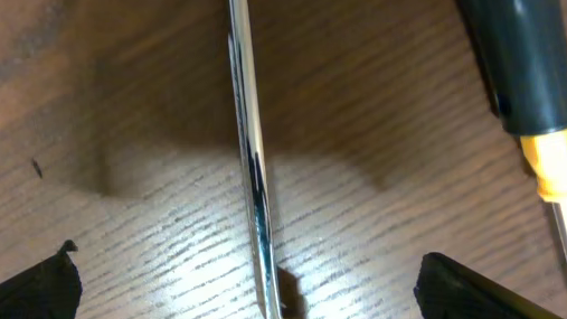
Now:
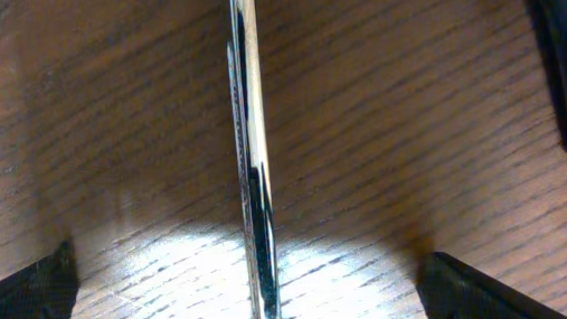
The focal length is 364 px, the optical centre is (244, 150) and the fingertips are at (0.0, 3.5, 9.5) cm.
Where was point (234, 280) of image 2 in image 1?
[237, 227]
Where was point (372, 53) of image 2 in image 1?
[340, 42]
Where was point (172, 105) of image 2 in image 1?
[189, 85]
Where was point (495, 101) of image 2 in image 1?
[439, 77]
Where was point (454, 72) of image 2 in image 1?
[405, 55]
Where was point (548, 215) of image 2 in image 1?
[486, 168]
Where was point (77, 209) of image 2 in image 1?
[112, 171]
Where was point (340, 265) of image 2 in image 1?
[322, 213]
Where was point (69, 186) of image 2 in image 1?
[106, 152]
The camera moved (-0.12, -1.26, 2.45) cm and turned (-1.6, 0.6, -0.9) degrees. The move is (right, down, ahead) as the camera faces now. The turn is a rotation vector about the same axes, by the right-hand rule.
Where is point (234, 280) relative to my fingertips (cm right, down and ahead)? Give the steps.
Same point in image 1: (237, 227)
Lens distortion: small
Corrected for the turn = (237, 227) rotated by (1.6, -0.6, 0.9) degrees = (232, 216)
Parallax in y = 216 - 280 = -64 px
Pixels from centre = 216 - 150 = 66 px
Depth = (focal length * move down - pixels from centre * move ahead) / parallax = (364 * (-1.26) - 66 * 2.45) / (-64) = (-458.64 - 161.7) / (-64) = -620.34 / (-64) = 9.7 cm
Right of the camera = (x - centre x) * depth / focal length = (234 - 244) * 9.7 / 364 = -0.3 cm
Down from the camera = (y - centre y) * depth / focal length = (280 - 150) * 9.7 / 364 = 3.5 cm
Offset = (right, down, depth) - fingertips = (-0.3, 3.5, 9.7) - (0.0, 3.5, 9.5) = (-0.3, 0.0, 0.2) cm
Between the fingers? yes
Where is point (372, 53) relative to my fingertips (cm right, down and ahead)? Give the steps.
Same point in image 1: (340, 42)
Lens distortion: small
Corrected for the turn = (340, 42) rotated by (1.6, -0.6, 0.9) degrees = (339, 33)
Parallax in x = 339 - 372 = -33 px
Pixels from centre = 339 - 244 = 95 px
Depth = (focal length * move right - pixels from centre * move ahead) / parallax = (364 * (-0.12) - 95 * 2.45) / (-33) = (-43.68 - 232.75) / (-33) = -276.43 / (-33) = 8.4 cm
Right of the camera = (x - centre x) * depth / focal length = (372 - 244) * 8.4 / 364 = 3.0 cm
Down from the camera = (y - centre y) * depth / focal length = (53 - 150) * 8.4 / 364 = -2.2 cm
Offset = (right, down, depth) - fingertips = (3.0, -2.2, 8.4) - (0.0, 3.5, 9.5) = (3.0, -5.7, -1.1) cm
Between the fingers? no
